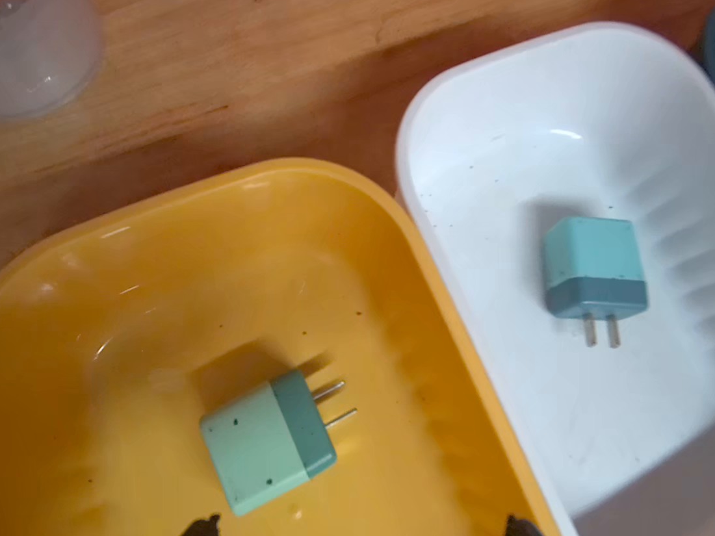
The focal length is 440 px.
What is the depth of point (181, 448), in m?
0.195
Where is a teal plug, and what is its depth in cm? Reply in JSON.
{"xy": [264, 436], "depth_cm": 17.5}
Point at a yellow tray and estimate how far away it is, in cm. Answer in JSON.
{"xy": [268, 268], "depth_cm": 21.7}
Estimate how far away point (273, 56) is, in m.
0.253
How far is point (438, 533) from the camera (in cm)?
20.1
